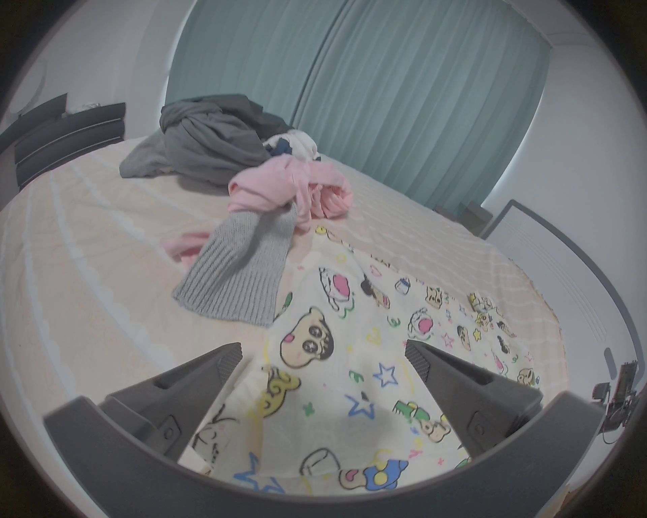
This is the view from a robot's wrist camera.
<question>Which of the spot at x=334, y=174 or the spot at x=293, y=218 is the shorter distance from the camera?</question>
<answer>The spot at x=293, y=218.</answer>
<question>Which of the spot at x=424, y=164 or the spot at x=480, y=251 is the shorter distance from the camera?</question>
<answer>The spot at x=480, y=251.</answer>
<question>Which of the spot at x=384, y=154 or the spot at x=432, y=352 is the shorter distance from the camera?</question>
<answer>The spot at x=432, y=352.</answer>
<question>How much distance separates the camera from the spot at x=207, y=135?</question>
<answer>Approx. 19.5 cm.</answer>
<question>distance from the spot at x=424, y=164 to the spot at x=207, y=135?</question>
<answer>Approx. 146.2 cm.</answer>
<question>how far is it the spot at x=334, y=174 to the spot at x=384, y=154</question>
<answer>Approx. 118.9 cm.</answer>
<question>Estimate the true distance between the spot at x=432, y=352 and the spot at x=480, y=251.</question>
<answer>Approx. 88.8 cm.</answer>
